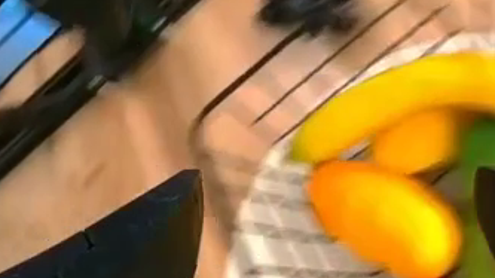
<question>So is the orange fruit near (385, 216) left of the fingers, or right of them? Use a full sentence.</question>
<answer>The lateral correction needed for the orange fruit near (385, 216) is to the right.</answer>
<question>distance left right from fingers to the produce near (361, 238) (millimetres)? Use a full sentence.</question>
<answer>Laterally, the produce near (361, 238) lies away from the gripper tips by 29 mm right.</answer>
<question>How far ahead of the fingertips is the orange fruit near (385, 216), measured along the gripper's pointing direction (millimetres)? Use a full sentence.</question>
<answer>Only counting the approach direction, the orange fruit near (385, 216) is forward of the fingertip plane by 160 mm.</answer>
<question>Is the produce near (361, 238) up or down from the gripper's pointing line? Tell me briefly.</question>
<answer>It's down.</answer>
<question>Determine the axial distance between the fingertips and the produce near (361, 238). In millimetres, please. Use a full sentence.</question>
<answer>In the gripper's forward direction, the gap from the tips to the produce near (361, 238) measures 158 mm.</answer>
